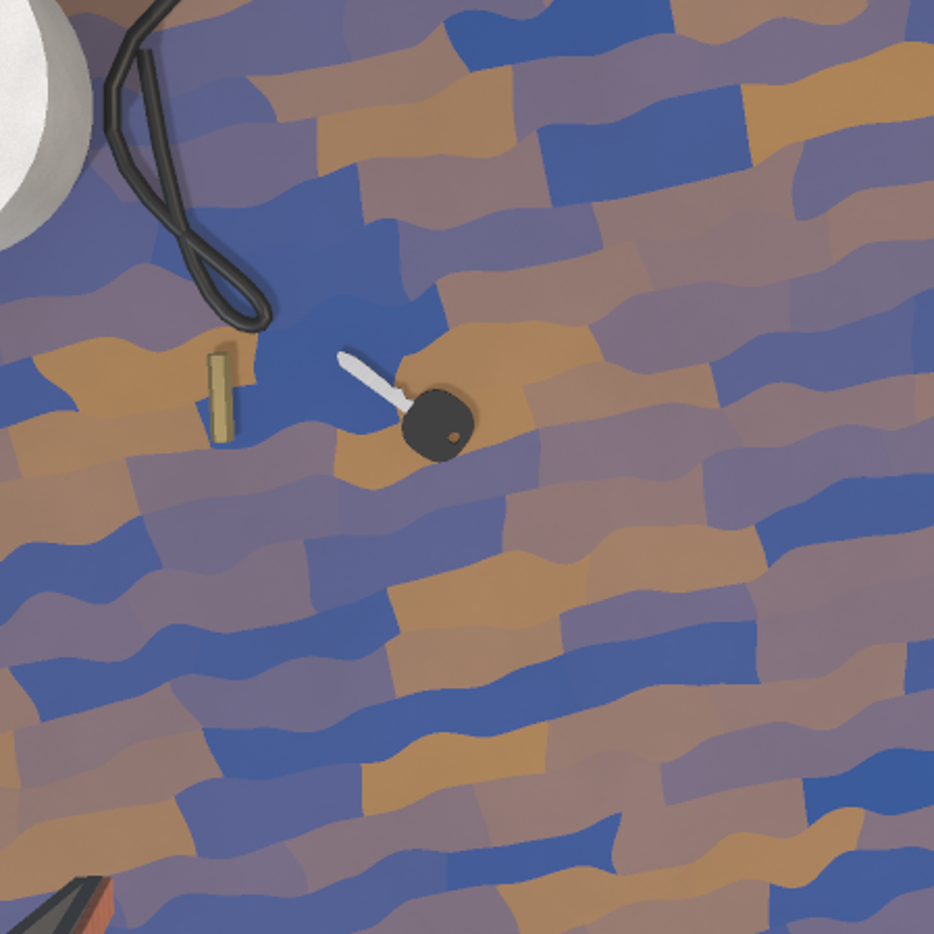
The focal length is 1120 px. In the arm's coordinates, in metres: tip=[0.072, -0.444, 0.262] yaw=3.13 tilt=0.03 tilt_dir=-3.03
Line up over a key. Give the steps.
Key: pixel (421, 414)
Where the gripper would land: (439, 450)
Error right in the image ≈ -0.006 m
Error up in the image ≈ 0.012 m
Image right, in the arm's axes = (cos(yaw), sin(yaw)) = (cos(3.13), sin(3.13)) = (-1.000, 0.012)
Image up, in the arm's axes = (-sin(yaw), cos(yaw)) = (-0.012, -1.000)
Move = error right × image right + error up × image up = -0.006 × (-1.000, 0.012) + 0.012 × (-0.012, -1.000) = (0.006, -0.012) m
New position = tip + move = (0.072, -0.444) + (0.006, -0.012) = (0.078, -0.456) m
Length of the move = √(0.006² + (-0.012)²) = 0.013 m
Already lined up (within 0.02 m)? 0.013 < 0.02, so yes
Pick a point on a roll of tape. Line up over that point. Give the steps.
Roll of tape: pixel (21, 127)
Where the gripper would land: (439, 450)
Error right in the image ≈ -0.124 m
Error up in the image ≈ 0.103 m
Image right, in the arm's axes = (cos(yaw), sin(yaw)) = (cos(3.13), sin(3.13)) = (-1.000, 0.012)
Image up, in the arm's axes = (-sin(yaw), cos(yaw)) = (-0.012, -1.000)
Move = error right × image right + error up × image up = -0.124 × (-1.000, 0.012) + 0.103 × (-0.012, -1.000) = (0.123, -0.104) m
New position = tip + move = (0.072, -0.444) + (0.123, -0.104) = (0.195, -0.548) m
Length of the move = √(0.123² + (-0.104)²) = 0.161 m
Already lined up (within 0.02 m)? 0.161 ≥ 0.02, so no
